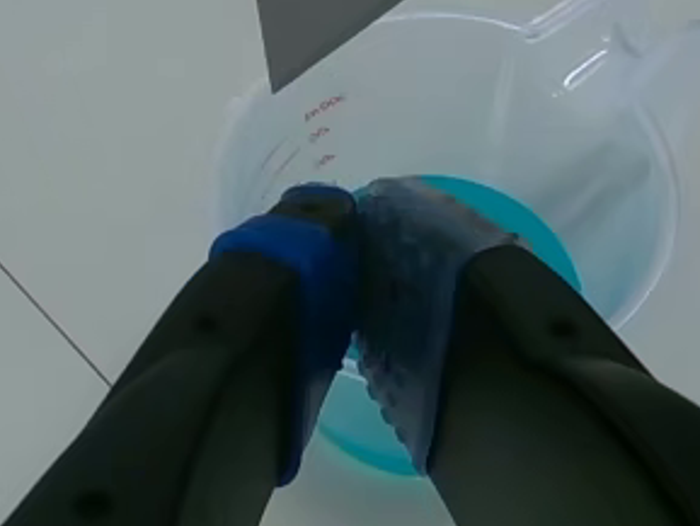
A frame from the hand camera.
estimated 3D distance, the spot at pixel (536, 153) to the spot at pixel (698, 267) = 0.069 m
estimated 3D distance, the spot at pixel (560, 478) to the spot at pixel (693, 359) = 0.193 m
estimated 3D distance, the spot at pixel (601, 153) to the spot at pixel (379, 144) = 0.057 m
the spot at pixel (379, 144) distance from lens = 0.252 m
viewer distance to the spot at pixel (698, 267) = 0.279 m
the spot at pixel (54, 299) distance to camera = 0.289 m
